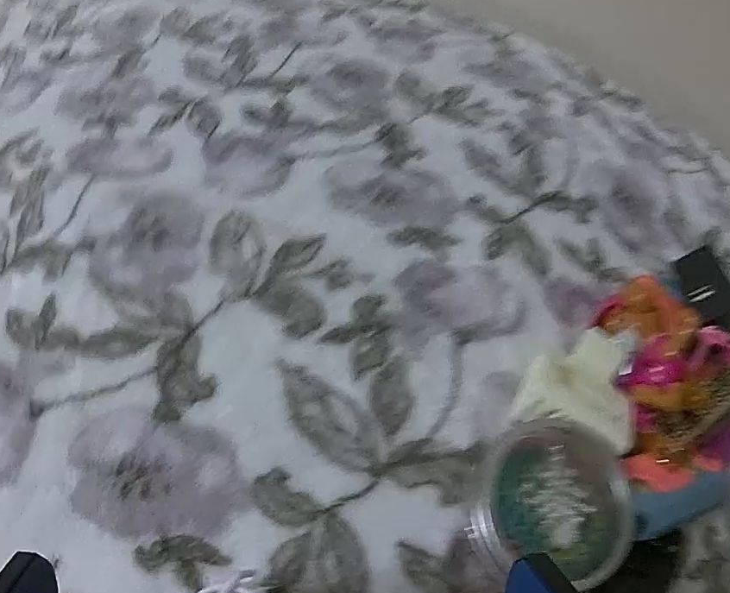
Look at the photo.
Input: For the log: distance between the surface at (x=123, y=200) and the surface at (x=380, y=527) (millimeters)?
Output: About 216 mm.
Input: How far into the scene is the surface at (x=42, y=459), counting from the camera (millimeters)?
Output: About 185 mm.
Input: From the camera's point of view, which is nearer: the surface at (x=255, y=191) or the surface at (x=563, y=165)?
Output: The surface at (x=255, y=191).
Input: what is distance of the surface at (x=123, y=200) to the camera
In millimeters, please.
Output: About 271 mm.
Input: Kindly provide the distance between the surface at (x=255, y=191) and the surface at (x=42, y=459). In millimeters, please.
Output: About 177 mm.
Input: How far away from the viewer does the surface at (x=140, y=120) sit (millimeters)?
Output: About 314 mm.
